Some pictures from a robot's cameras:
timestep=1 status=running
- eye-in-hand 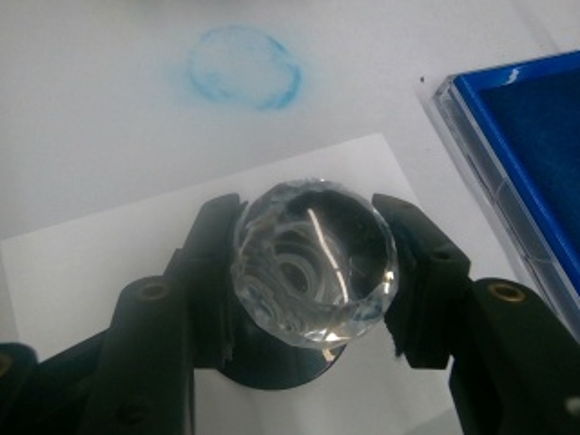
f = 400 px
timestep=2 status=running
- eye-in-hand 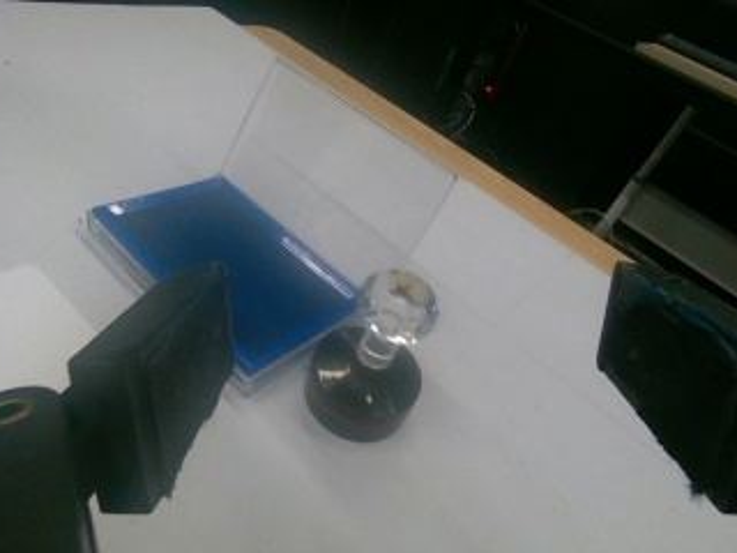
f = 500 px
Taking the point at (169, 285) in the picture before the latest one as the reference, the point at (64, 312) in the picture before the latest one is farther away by 4.8 cm.
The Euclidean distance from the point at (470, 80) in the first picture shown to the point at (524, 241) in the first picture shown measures 7.1 cm.
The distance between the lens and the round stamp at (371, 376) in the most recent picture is 22.6 cm.
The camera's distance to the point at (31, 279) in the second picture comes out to 24.1 cm.
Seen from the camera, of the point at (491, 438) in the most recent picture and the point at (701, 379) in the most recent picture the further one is the point at (491, 438) in the most recent picture.
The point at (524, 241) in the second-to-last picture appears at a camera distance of 16.0 cm.
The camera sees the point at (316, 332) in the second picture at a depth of 24.9 cm.
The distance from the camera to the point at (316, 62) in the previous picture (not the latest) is 17.8 cm.
